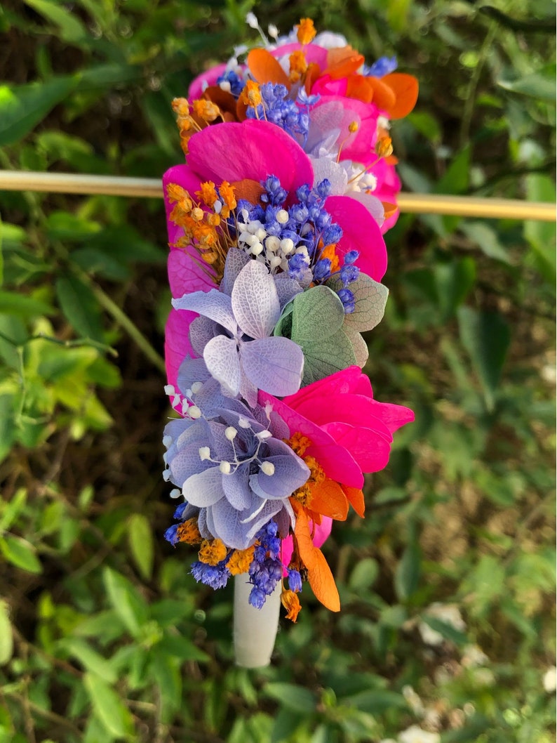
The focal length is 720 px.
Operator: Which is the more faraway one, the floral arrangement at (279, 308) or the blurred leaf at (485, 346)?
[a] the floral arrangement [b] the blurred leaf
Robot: [b]
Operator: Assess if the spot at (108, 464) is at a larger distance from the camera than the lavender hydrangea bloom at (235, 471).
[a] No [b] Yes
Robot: [b]
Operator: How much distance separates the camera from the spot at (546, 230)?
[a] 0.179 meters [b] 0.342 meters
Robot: [b]
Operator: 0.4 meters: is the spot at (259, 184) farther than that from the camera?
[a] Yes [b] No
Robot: [b]
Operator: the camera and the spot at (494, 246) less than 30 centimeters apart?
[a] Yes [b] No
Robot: [b]
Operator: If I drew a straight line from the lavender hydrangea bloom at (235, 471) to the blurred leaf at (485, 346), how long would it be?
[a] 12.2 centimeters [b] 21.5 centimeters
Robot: [b]
